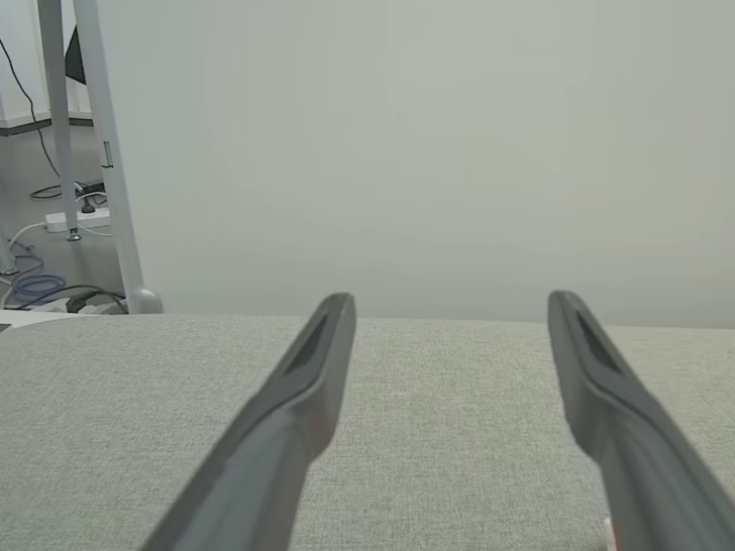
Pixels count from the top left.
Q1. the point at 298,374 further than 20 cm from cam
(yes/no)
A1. no

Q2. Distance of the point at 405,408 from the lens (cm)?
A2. 35

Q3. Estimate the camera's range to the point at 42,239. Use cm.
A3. 158

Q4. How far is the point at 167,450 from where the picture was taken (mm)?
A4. 321

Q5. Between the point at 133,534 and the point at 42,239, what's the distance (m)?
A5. 1.58

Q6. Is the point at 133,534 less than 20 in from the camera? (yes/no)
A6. yes

